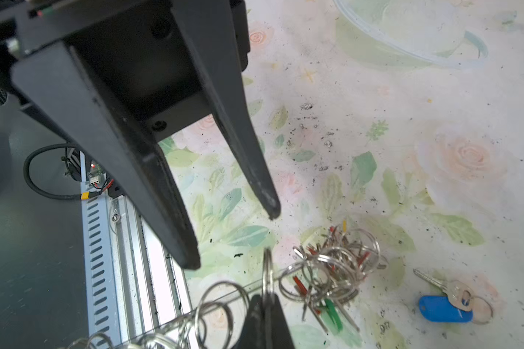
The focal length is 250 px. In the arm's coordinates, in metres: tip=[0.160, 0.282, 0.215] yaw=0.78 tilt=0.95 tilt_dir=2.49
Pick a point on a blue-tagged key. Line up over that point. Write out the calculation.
Blue-tagged key: pixel (437, 308)
Going straight down, the gripper lands at: (297, 303)
Offset right in the image ≈ 0.138 m
Offset up in the image ≈ -0.004 m
Image right, in the arm's axes = (cos(yaw), sin(yaw)) = (cos(0.78), sin(0.78)) = (0.711, 0.703)
Image up, in the arm's axes = (-sin(yaw), cos(yaw)) = (-0.703, 0.711)
Move = offset right × image right + offset up × image up = 0.138 × (0.711, 0.703) + (-0.004) × (-0.703, 0.711) = (0.101, 0.094) m
New position = tip + move = (0.160, 0.282) + (0.101, 0.094) = (0.261, 0.376) m
Length of the move = √(0.101² + 0.094²) = 0.138 m
Lined up to begin with (within 0.02 m)? 0.138 ≥ 0.02, so no
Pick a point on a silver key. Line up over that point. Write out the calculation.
Silver key: pixel (459, 293)
Going straight down, the gripper lands at: (297, 303)
Offset right in the image ≈ 0.163 m
Offset up in the image ≈ 0.007 m
Image right, in the arm's axes = (cos(yaw), sin(yaw)) = (cos(0.78), sin(0.78)) = (0.711, 0.703)
Image up, in the arm's axes = (-sin(yaw), cos(yaw)) = (-0.703, 0.711)
Move = offset right × image right + offset up × image up = 0.163 × (0.711, 0.703) + 0.007 × (-0.703, 0.711) = (0.111, 0.120) m
New position = tip + move = (0.160, 0.282) + (0.111, 0.120) = (0.271, 0.402) m
Length of the move = √(0.111² + 0.120²) = 0.163 m
Lined up to begin with (within 0.02 m)? 0.163 ≥ 0.02, so no
